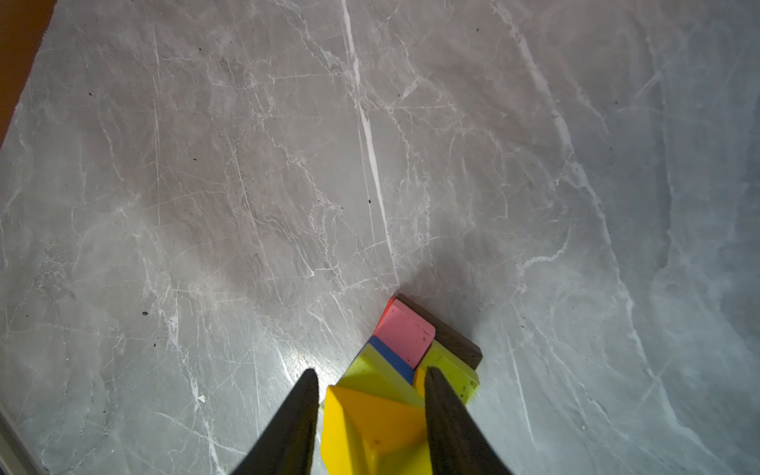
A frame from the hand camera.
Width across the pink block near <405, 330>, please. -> about 1.2 inches
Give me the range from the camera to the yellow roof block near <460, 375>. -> about 5.6 inches
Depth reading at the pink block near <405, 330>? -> about 5.9 inches
